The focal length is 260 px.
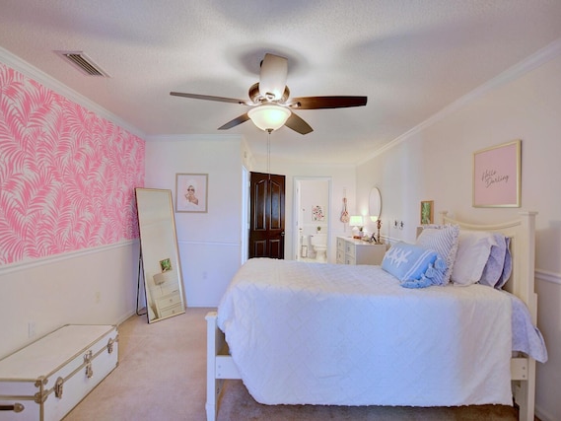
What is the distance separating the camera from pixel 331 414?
178 cm

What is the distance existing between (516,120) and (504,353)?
1.62m

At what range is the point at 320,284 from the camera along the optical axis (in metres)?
1.88

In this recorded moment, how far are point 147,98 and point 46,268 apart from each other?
1718 millimetres

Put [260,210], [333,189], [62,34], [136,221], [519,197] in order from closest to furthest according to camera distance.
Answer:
[62,34] → [519,197] → [136,221] → [260,210] → [333,189]

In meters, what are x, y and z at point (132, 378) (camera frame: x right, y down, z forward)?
(-1.20, 1.35, 2.09)

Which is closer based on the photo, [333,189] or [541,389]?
[541,389]

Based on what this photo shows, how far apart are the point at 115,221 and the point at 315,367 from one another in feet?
8.82

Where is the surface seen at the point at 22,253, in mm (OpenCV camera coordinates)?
(-1916, 322, 1894)

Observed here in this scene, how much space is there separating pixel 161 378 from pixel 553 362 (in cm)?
274

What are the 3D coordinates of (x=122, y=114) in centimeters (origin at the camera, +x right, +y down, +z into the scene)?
(-178, -108, 292)

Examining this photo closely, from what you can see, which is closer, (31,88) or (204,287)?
(31,88)

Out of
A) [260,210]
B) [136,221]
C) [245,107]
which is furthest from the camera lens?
[260,210]

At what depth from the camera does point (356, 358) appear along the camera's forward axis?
164 centimetres

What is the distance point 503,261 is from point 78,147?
363 centimetres

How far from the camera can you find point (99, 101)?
2.56 m

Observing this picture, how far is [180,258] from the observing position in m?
3.73

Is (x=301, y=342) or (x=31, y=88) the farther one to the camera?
(x=31, y=88)

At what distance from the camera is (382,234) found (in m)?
4.43

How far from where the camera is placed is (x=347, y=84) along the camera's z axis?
2212mm

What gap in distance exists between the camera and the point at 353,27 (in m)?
1.54

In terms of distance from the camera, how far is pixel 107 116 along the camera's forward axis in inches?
112

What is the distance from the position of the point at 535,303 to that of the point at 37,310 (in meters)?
3.52
